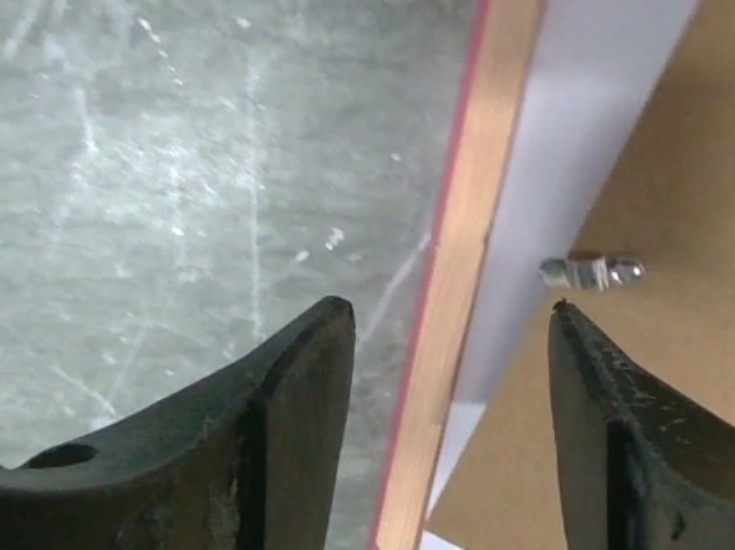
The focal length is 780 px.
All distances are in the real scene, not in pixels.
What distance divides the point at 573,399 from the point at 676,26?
0.15 m

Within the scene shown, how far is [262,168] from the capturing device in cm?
24.5

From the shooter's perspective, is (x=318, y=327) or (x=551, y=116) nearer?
(x=318, y=327)

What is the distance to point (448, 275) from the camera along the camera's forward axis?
243mm

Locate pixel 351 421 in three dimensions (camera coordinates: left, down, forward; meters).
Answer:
(0.005, 0.053, 0.293)

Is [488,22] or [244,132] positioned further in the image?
[244,132]

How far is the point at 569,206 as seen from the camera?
250mm

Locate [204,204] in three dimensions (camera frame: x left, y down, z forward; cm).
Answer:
(4.9, -2.2, 25.1)

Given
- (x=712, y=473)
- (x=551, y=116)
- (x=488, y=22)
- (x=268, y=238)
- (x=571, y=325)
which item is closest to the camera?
(x=712, y=473)

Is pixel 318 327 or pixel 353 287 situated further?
pixel 353 287

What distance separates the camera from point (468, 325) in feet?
0.85

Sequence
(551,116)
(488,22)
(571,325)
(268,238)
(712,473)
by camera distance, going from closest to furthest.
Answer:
(712,473)
(571,325)
(488,22)
(551,116)
(268,238)

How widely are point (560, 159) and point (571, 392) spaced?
0.14 meters

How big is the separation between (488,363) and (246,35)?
138mm

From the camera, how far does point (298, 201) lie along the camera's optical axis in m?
0.25

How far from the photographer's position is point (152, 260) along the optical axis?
0.26m

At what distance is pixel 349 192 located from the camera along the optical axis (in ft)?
0.81

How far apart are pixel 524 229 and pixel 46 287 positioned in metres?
0.15

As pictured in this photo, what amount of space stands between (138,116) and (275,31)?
1.90 inches

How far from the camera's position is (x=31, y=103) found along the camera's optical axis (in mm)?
236

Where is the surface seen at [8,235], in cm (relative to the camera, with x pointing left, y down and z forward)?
(10.9, -1.3, 25.7)

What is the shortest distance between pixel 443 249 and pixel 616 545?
162mm

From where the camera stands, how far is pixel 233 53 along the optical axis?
0.23 metres
